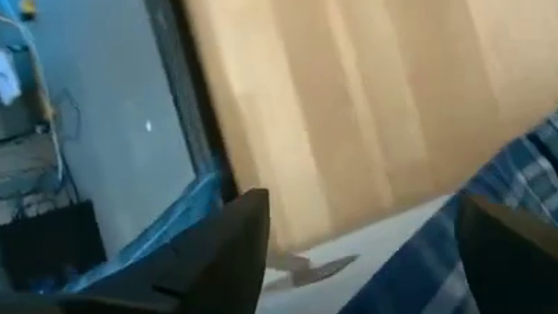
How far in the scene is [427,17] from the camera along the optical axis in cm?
25.9

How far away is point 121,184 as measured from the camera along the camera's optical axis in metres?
2.552

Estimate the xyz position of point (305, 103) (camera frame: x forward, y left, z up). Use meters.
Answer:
(0.336, -0.020, 0.041)

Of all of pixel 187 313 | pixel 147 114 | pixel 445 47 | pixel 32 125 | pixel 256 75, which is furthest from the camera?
pixel 32 125

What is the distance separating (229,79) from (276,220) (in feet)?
0.416

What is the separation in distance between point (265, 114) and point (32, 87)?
123.98 inches

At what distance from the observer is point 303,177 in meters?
0.352

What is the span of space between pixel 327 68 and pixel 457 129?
0.102 meters

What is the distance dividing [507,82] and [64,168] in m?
3.165

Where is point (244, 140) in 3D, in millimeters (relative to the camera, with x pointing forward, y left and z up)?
(390, 29, 15)

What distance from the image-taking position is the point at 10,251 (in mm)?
2598

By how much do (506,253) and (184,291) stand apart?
56 millimetres

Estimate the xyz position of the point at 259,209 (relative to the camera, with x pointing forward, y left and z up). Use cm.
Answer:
(9.7, 0.4, -1.1)

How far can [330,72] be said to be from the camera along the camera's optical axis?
1.031 feet

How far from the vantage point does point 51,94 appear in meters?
2.910

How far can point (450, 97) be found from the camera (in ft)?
0.851

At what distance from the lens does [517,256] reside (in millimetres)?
75

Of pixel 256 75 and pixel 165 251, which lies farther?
pixel 256 75

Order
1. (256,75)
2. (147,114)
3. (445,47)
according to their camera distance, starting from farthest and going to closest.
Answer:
(147,114) > (256,75) > (445,47)

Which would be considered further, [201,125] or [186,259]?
[201,125]

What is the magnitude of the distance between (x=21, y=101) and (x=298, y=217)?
321.0 cm

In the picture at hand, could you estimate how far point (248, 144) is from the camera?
0.387 metres
